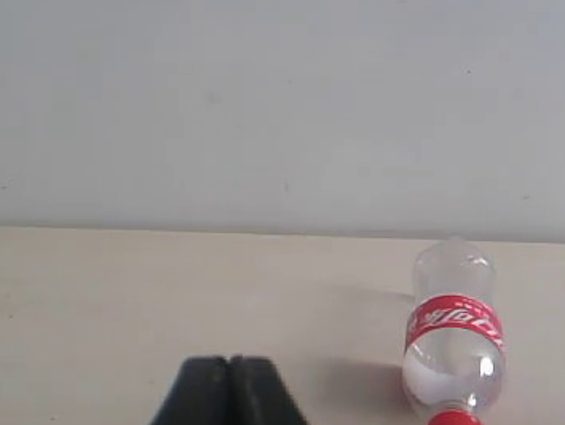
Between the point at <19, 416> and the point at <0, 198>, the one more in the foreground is the point at <19, 416>.
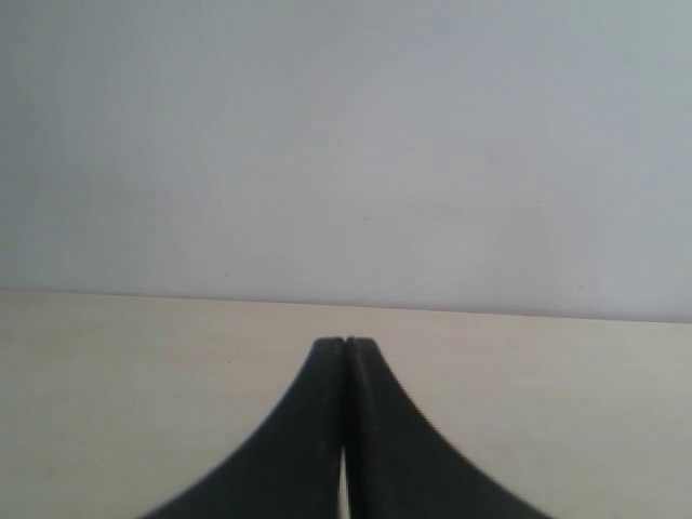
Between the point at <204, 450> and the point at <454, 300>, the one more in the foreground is the point at <204, 450>.
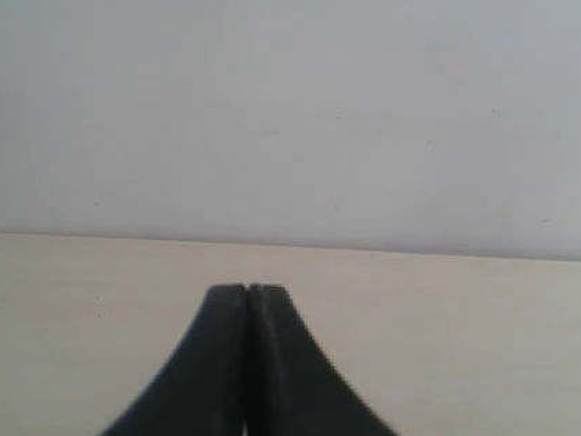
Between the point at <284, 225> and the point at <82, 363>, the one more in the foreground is the point at <82, 363>.
